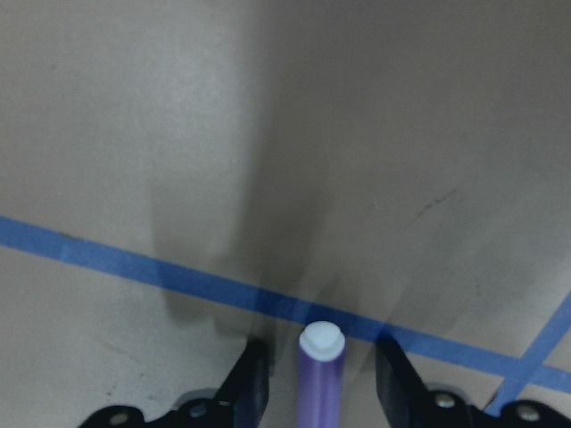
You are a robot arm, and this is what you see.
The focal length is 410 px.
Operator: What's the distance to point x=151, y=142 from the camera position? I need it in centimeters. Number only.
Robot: 11.4
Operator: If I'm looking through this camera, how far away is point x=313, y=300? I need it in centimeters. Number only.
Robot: 14.0
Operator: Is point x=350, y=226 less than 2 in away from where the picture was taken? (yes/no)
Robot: No
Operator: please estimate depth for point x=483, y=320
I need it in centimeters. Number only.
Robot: 14.9
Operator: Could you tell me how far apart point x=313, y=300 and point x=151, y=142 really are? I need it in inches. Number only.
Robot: 2.8
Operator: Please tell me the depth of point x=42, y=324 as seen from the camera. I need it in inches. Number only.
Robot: 5.4
